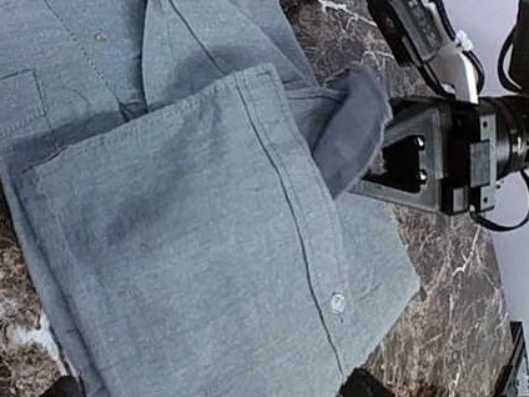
[request] How far does the cloth at [174, 154] sit to either side of the jaws?
[reply] 0.018 m to the left
[request] Give the lateral move that would center the gripper on the button at [337, 303].
1) 0.074 m to the right
2) 0.074 m to the left
[reply] 1)
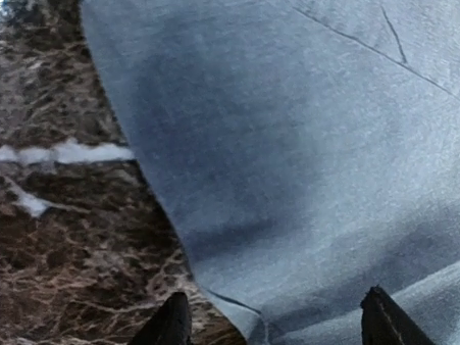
[request] How far does the grey cloth at [331, 54] sit to either side of the jaws?
[reply] 0.017 m to the right
